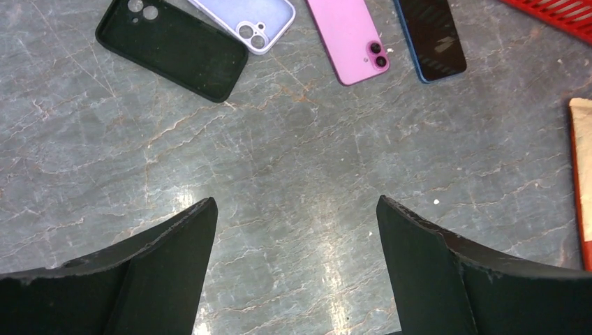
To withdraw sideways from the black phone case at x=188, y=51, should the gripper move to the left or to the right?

right

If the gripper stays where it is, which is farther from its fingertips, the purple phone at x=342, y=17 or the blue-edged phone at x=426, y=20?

blue-edged phone

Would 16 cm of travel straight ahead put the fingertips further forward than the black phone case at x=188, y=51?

No

